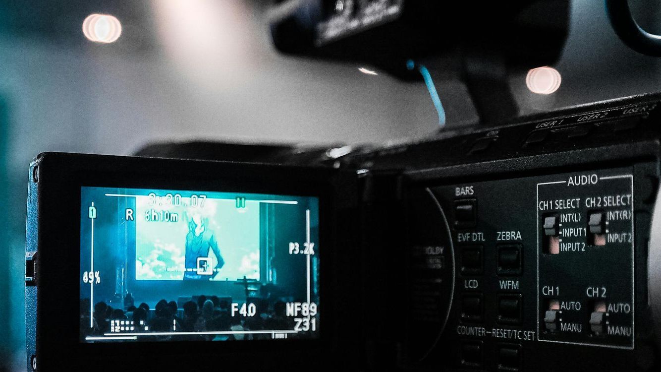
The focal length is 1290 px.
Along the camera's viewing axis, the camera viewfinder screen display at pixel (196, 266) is 40.2 centimeters out.
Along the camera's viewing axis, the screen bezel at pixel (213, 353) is 40.4 centimeters out.
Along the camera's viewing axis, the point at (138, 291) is 39.5 centimeters out.
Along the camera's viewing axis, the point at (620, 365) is 35.0 centimeters out.
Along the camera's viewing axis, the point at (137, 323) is 39.5 centimeters out.
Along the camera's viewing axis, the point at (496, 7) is 45.9 centimeters out.
